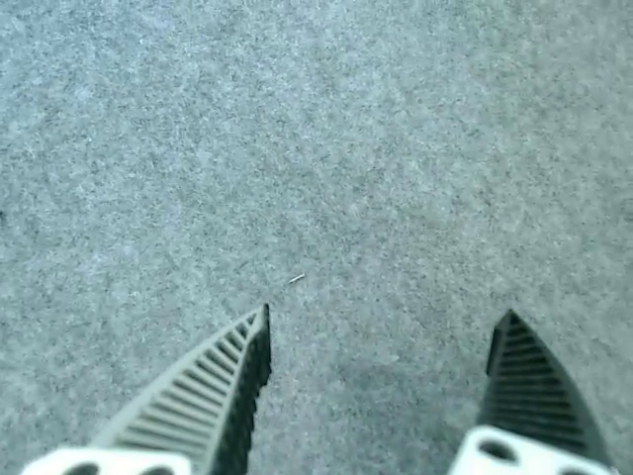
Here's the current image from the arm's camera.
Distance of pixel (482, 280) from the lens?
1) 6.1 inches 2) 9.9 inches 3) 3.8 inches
2
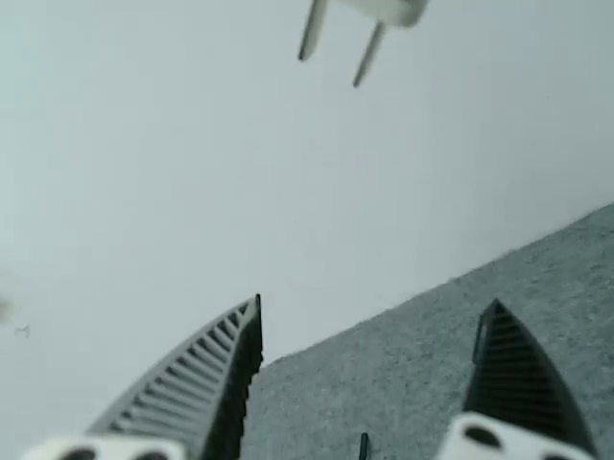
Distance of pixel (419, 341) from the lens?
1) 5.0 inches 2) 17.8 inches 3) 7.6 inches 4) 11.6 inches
2
